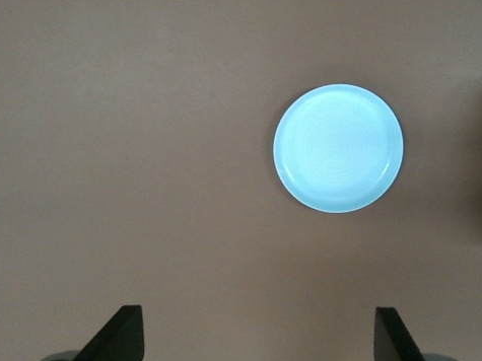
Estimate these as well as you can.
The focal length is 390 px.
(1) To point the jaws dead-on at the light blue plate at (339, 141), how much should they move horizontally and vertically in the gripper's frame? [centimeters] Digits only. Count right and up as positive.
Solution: [9.2, 8.3]
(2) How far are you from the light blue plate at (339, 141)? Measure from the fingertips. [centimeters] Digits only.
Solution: 43.9
